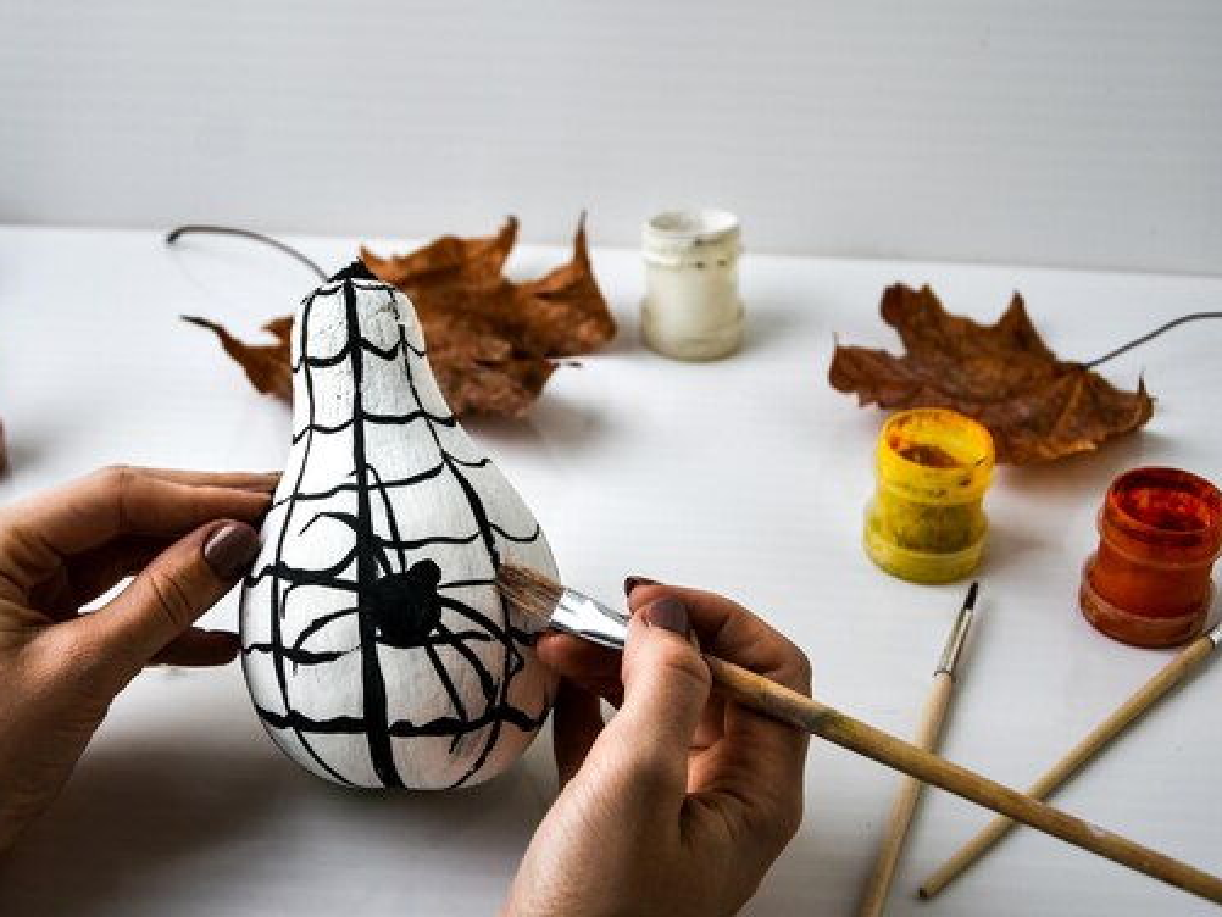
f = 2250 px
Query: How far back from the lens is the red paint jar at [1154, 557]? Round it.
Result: approximately 0.60 metres
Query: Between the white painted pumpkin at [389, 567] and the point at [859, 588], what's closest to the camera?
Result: the white painted pumpkin at [389, 567]
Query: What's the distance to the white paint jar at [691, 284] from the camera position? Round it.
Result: approximately 0.74 metres
